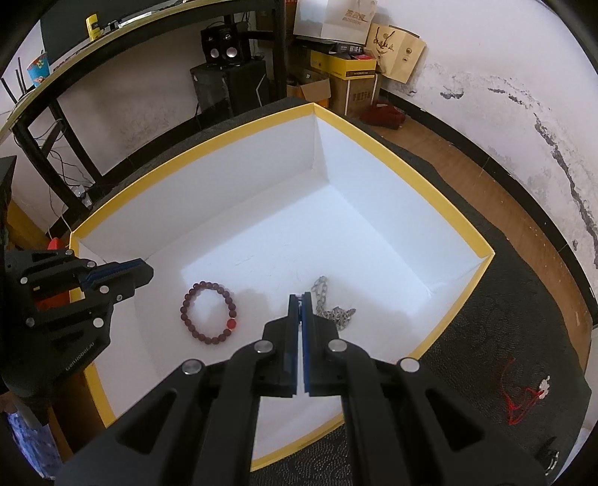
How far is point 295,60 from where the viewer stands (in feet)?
3.39

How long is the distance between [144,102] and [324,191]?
1159 mm

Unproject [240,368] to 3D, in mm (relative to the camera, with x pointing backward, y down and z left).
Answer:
(-66, 41, 20)

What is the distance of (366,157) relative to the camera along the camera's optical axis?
211 millimetres

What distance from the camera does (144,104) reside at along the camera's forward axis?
31.44 inches

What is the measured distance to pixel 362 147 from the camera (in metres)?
0.21

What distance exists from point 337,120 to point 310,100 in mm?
897

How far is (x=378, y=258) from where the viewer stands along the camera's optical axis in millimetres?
249

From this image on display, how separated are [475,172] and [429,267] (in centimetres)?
128.5

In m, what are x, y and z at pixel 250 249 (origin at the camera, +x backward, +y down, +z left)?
(-0.256, 0.005, 0.056)

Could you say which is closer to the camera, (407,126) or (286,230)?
(286,230)

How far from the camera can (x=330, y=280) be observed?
23.7 cm

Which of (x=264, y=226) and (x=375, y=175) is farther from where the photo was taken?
(x=264, y=226)

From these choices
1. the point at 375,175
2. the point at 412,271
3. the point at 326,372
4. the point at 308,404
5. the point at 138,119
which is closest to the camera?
the point at 326,372

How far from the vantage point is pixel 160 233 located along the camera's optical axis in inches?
9.29

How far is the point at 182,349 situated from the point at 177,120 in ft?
4.15

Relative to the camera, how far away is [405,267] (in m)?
0.24
